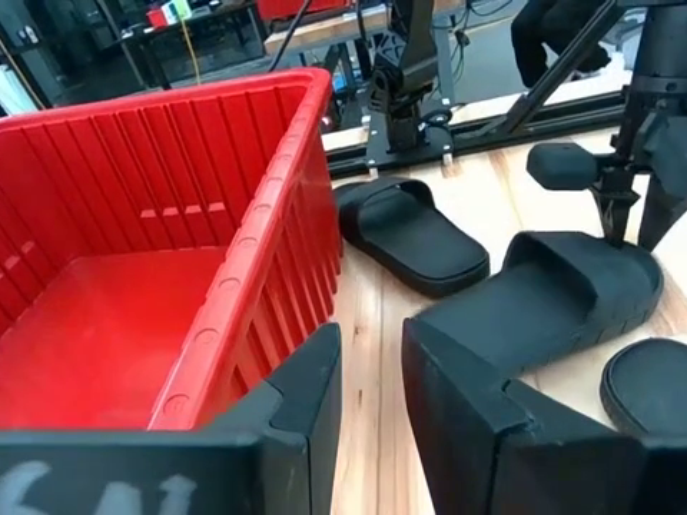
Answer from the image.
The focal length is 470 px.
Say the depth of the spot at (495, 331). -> ~38.8 cm.
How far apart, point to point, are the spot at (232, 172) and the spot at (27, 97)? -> ~554.5 cm.
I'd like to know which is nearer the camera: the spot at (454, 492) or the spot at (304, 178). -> The spot at (454, 492).
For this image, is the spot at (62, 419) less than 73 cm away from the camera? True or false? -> True.
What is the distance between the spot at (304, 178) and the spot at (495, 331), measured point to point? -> ~20.3 cm.
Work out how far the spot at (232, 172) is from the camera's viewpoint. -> ~55.7 cm.
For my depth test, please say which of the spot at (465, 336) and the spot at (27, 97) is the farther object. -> The spot at (27, 97).
